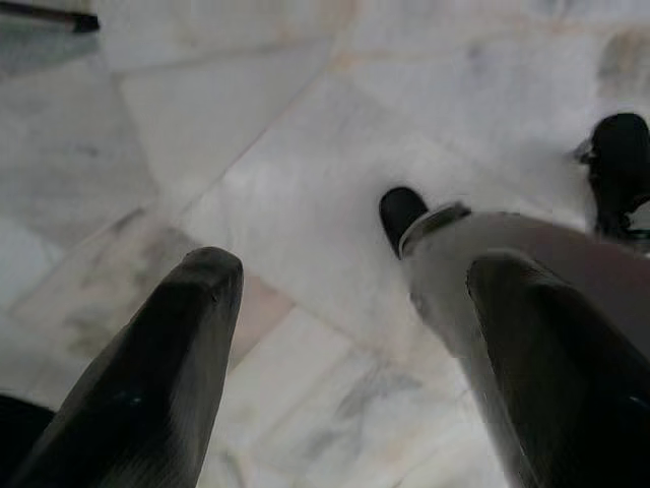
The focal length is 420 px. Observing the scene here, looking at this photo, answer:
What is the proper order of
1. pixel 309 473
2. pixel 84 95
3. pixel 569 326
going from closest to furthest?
1. pixel 569 326
2. pixel 84 95
3. pixel 309 473

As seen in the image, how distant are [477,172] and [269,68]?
0.336 meters

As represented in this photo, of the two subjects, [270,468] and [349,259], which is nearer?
[349,259]

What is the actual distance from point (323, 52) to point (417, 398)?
0.548 m

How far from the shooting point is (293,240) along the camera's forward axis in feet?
2.077

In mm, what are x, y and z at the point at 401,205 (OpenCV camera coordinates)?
(100, -56, 581)

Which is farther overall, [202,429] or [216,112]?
[216,112]

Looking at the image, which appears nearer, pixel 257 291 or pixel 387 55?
pixel 387 55

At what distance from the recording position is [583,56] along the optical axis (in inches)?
21.68

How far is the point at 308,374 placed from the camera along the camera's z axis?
26.45 inches

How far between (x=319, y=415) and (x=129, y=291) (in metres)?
0.378

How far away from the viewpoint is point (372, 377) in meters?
0.662

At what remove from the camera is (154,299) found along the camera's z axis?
0.071m

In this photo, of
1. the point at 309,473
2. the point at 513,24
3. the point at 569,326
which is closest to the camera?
the point at 569,326

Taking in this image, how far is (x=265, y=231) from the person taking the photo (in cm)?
63.5

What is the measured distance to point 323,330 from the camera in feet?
2.148

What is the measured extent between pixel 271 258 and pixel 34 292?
1.410 ft

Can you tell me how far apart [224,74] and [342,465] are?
2.159 ft

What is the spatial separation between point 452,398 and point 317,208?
369 millimetres

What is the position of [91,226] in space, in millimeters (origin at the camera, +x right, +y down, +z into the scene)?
(-391, -31, 664)

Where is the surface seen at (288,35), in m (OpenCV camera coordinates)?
(-0.060, -0.298, 0.579)

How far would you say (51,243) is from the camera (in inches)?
26.74

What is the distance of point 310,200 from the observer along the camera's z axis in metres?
0.620
